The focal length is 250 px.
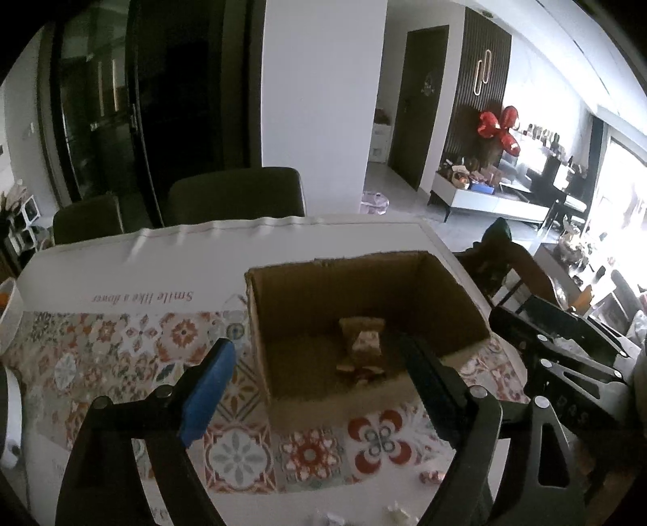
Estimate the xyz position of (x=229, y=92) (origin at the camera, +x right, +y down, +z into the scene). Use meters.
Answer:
(-0.485, -0.971, 0.996)

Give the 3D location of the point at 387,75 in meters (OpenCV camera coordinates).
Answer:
(0.979, -2.924, 2.663)

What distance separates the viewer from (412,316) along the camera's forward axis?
1.179 ft

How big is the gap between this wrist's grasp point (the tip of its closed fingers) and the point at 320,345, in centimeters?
23.1

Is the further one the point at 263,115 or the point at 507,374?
the point at 263,115

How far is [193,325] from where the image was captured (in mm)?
367

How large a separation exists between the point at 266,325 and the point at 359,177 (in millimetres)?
1272

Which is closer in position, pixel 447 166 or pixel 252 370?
pixel 252 370

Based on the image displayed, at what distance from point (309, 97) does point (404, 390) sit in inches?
49.73

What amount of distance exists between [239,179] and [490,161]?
258.1cm

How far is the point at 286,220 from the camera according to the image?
60.6 centimetres

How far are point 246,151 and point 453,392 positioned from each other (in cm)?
144.8

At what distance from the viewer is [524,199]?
2.167 m

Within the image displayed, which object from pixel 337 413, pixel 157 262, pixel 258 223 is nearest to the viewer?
pixel 337 413

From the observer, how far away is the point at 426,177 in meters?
2.419

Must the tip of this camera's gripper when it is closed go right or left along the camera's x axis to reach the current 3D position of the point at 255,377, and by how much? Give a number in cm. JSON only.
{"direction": "left", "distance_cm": 9.0}

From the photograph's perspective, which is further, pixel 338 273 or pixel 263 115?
pixel 263 115

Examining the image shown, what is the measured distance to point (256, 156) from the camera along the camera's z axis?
3.832 ft

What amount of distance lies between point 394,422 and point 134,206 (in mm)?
1814

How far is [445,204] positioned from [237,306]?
91.06 inches

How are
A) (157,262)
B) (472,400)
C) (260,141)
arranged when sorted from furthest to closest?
(260,141), (157,262), (472,400)

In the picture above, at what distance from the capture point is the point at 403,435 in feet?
0.865

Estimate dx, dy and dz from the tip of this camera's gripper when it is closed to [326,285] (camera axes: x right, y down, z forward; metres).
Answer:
(0.008, -0.022, 0.162)

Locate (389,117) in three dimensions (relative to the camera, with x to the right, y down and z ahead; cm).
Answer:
(97.4, -223.1, 292.4)

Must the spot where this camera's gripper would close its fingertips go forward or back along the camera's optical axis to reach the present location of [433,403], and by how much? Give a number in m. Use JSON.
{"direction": "back", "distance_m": 0.052}

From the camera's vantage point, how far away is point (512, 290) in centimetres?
52.7

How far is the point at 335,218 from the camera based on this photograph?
2.068ft
